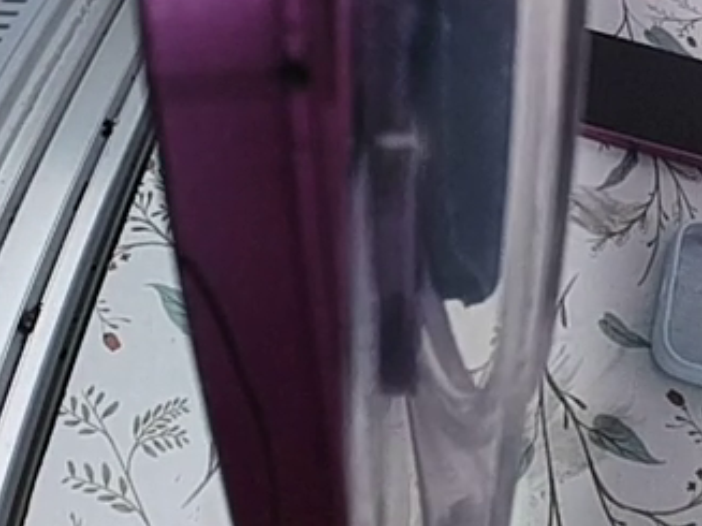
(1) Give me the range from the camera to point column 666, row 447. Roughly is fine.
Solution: 26 centimeters
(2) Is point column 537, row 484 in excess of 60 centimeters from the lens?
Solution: no
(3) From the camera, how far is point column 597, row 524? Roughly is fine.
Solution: 24 centimeters
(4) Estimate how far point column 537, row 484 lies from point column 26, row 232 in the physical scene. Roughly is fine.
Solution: 23 centimeters
